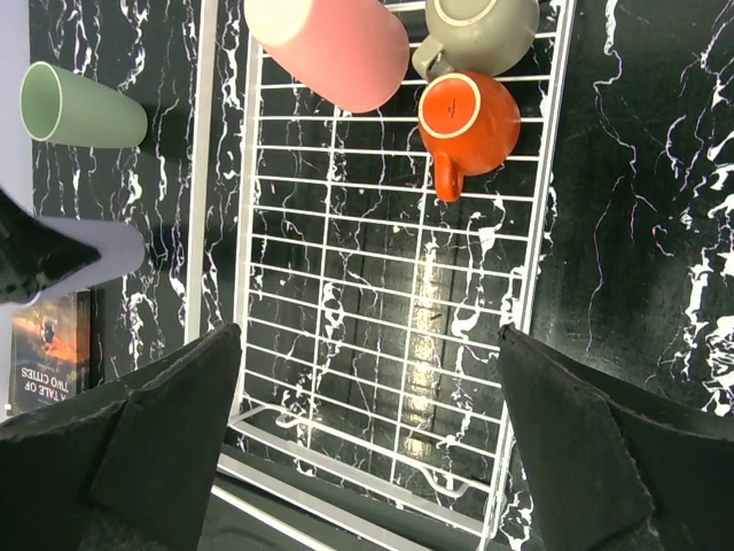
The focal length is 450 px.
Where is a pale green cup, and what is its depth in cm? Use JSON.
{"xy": [70, 109], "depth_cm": 44.4}
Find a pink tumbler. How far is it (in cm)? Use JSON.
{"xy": [345, 48], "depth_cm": 27.6}
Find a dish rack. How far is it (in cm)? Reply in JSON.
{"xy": [416, 448], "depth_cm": 40.2}
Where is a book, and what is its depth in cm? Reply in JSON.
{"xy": [52, 330], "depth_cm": 62.7}
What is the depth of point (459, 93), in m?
0.262
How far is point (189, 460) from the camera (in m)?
0.109
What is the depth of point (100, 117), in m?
0.475
